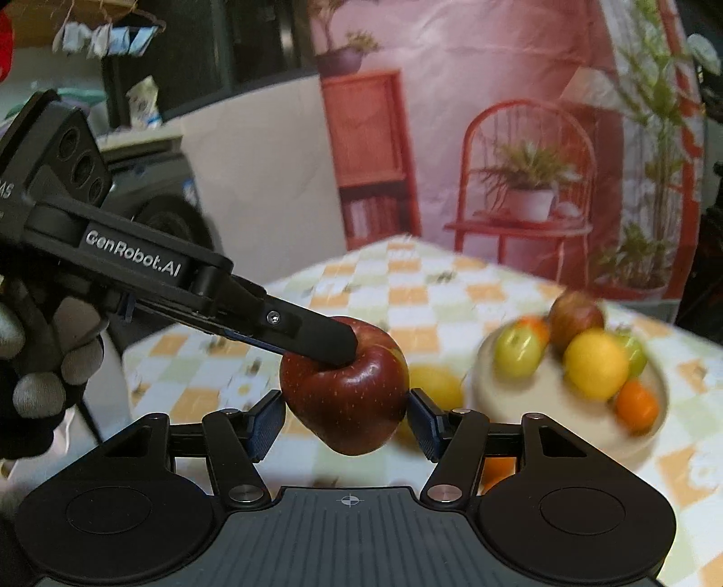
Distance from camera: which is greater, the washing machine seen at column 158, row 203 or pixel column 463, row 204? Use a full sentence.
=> Between the washing machine seen at column 158, row 203 and pixel column 463, row 204, the more distant from the lens is the washing machine seen at column 158, row 203.
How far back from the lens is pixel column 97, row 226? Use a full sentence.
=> The distance between the lens and pixel column 97, row 226 is 81 millimeters.
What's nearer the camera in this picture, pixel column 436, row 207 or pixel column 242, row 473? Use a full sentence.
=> Between pixel column 436, row 207 and pixel column 242, row 473, the one that comes first in depth is pixel column 242, row 473.
